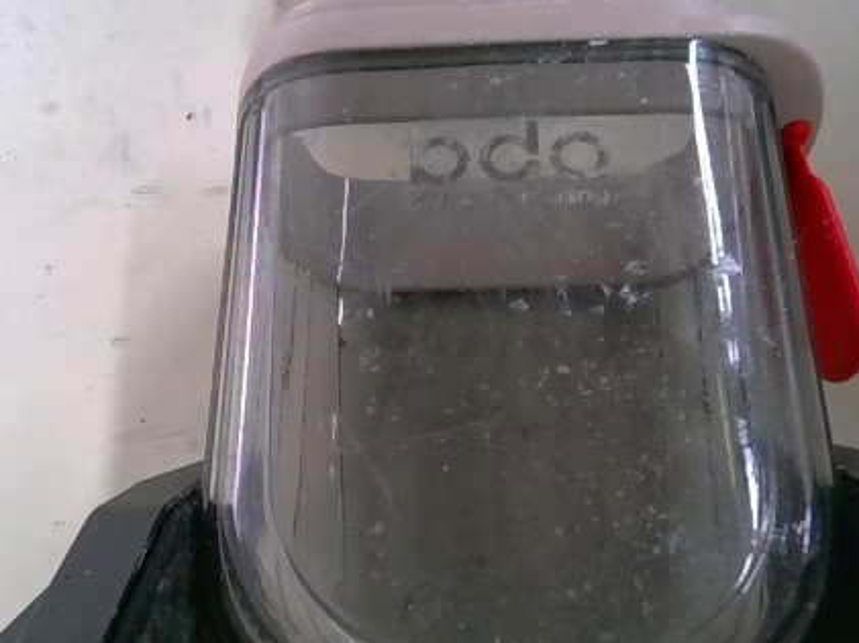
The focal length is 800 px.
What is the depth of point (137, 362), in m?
0.122
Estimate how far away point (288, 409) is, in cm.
8.3
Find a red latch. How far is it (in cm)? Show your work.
Pixel: (831, 282)
Edges: (808, 123), (851, 379)
Size in pixels = √((851 - 808)² + (379 - 123)²) = 260 px
Real size ≈ 3.3 cm
Depth = focal length × real size / size in pixels = 800 × 3.3 / 260 = 10.2 cm
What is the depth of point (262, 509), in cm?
7.9
